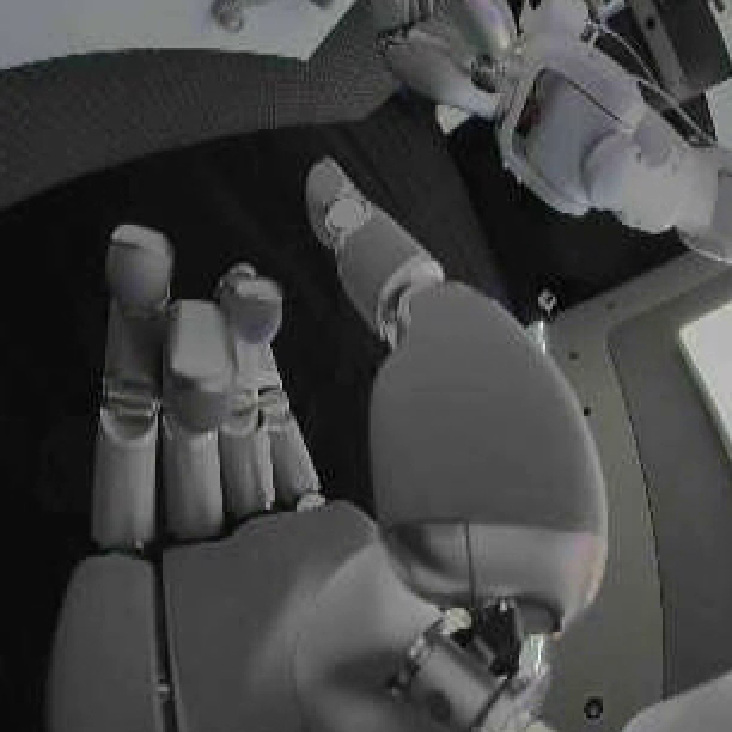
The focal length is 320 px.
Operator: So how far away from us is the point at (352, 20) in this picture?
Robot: Approximately 28.5cm
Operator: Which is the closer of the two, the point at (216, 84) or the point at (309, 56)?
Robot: The point at (216, 84)
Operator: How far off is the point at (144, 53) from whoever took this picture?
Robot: Approximately 14.6cm
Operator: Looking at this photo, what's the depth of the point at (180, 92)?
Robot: Approximately 21.1cm
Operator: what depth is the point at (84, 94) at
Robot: Approximately 13.2cm
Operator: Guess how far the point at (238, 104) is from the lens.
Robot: Approximately 29.7cm
